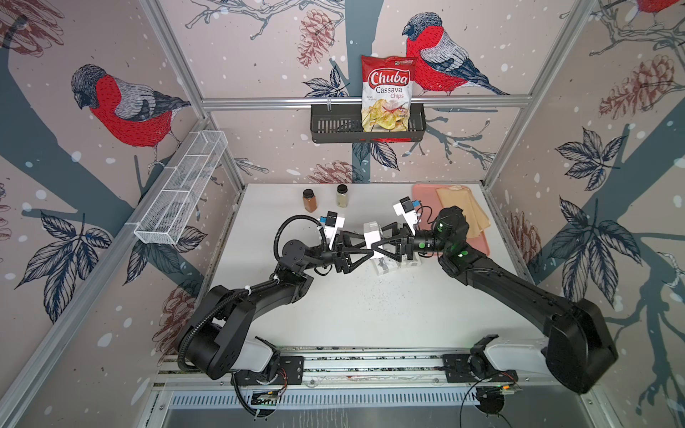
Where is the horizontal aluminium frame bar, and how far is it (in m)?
(207, 102), 0.937 m
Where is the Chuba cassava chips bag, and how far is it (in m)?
(387, 81), 0.840 m
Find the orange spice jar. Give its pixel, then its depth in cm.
(310, 203), 109.5 cm
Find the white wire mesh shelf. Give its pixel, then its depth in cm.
(170, 205), 74.4 cm
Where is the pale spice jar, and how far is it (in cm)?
(342, 195), 108.7 cm
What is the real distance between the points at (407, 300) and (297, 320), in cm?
37.9
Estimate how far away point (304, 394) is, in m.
0.716
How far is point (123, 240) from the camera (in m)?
0.610
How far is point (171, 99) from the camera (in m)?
0.824
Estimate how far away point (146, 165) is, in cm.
72.9
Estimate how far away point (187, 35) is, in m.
0.790
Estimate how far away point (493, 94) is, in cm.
94.7
